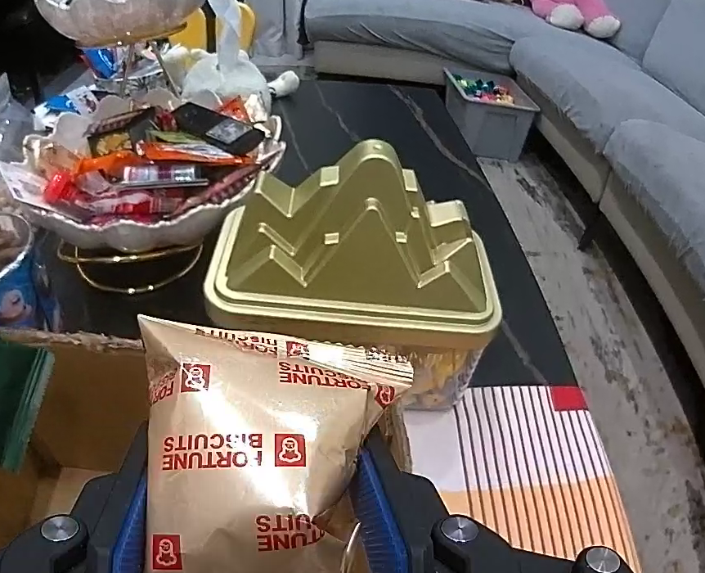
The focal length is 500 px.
(1) Tell me how far into the scene point (660, 149) sits, measured from the camera. In centimetres, please.
Solution: Looks like 92.5cm.
(2) Range to point (344, 404), in centimetres?
Solution: About 9.8cm.
(3) What's the straight distance from point (246, 512) over to point (487, 318), in centimetres?
Solution: Around 28.4cm, point to point.
(4) Distance of point (162, 50) from the lens, in centimetres?
Solution: 79.6cm, roughly.
